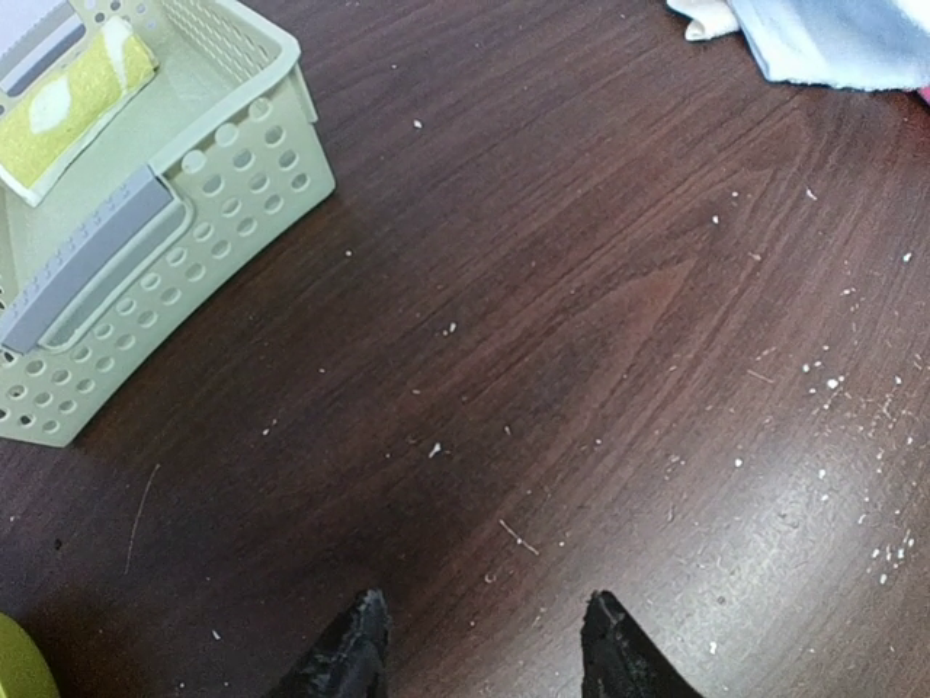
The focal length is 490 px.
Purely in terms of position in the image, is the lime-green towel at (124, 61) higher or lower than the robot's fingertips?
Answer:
The lime-green towel at (124, 61) is higher in the image.
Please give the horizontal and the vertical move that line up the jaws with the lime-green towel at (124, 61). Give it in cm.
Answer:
Just 23.5 cm left and 17.6 cm up.
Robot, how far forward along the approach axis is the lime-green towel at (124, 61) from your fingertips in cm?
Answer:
21.6 cm in the pointing direction.
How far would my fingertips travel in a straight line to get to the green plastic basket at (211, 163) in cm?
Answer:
Estimated at 16.1 cm.
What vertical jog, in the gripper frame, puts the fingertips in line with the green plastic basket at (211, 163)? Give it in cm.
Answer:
Move the gripper 9.1 cm up.
